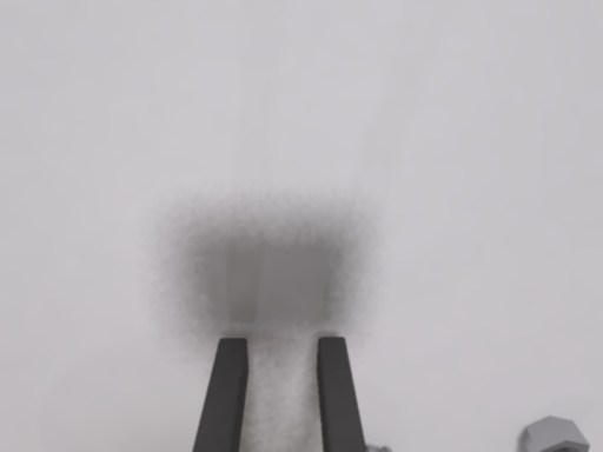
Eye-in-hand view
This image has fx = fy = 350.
Q: Distance between point column 302, row 92 and the nut located at column 555, row 436 please
A: 0.163 metres.
Q: Distance between point column 6, row 271 and point column 185, row 150 please
A: 0.073 metres.
Q: Distance between point column 119, row 183 and point column 442, row 310 please
A: 0.107 metres.
